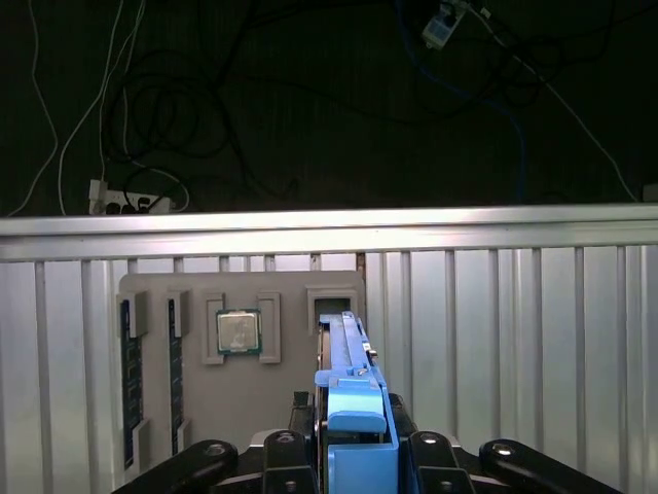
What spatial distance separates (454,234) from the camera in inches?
14.10

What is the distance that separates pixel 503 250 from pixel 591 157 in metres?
1.099

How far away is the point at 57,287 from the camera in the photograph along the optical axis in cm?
34.6

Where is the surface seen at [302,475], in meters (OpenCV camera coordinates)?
(-0.006, 0.050, 0.091)

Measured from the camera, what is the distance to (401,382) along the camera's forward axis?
358mm

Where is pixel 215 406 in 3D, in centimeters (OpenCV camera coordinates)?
(-9.7, 13.0, 34.4)

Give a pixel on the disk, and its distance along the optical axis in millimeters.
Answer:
(348, 355), 161 millimeters

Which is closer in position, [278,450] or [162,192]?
[278,450]

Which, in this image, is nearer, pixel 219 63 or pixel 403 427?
pixel 403 427

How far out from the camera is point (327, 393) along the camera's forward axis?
0.428ft

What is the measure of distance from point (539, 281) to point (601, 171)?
3.597 ft

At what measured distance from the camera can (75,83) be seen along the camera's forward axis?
1.152m

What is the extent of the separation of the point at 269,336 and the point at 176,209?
3.066ft

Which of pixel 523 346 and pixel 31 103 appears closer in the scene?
pixel 523 346

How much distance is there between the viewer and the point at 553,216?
1.178 ft

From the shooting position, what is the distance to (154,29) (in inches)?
45.27

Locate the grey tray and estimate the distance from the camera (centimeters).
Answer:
(236,412), 34.5 centimeters

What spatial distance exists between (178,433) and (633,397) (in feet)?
1.318

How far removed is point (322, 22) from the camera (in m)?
1.163
